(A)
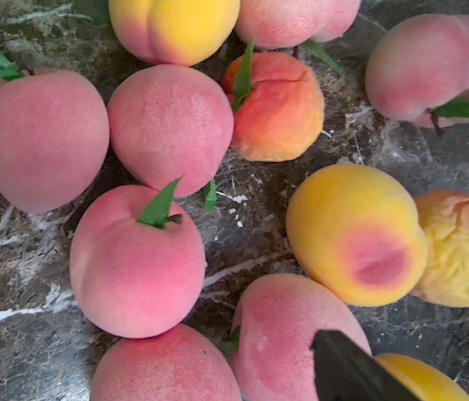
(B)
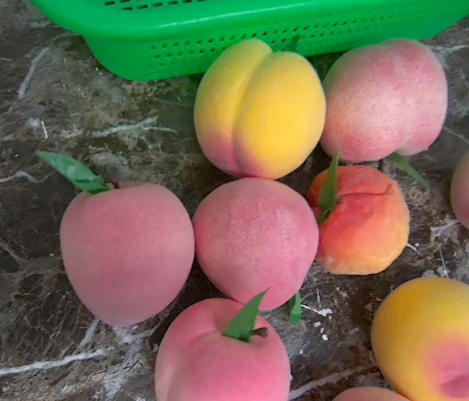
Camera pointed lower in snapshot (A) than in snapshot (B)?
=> yes
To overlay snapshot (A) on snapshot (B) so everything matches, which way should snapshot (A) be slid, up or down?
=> down
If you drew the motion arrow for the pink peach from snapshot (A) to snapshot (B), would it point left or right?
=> right
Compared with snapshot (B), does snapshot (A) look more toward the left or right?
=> right
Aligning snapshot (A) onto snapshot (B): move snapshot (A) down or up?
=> down
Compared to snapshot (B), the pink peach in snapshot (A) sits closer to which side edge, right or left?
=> left
